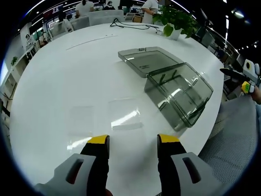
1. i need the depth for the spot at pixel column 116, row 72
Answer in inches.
8 inches
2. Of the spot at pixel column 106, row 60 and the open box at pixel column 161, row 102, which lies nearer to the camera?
the open box at pixel column 161, row 102
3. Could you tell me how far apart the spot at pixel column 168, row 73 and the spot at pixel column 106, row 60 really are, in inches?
7 inches
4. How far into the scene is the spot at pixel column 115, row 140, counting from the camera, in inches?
5 inches
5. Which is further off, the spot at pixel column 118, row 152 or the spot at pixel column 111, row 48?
the spot at pixel column 111, row 48
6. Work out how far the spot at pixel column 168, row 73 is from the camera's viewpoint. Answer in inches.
8 inches
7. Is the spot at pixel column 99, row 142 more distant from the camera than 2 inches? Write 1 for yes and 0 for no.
1
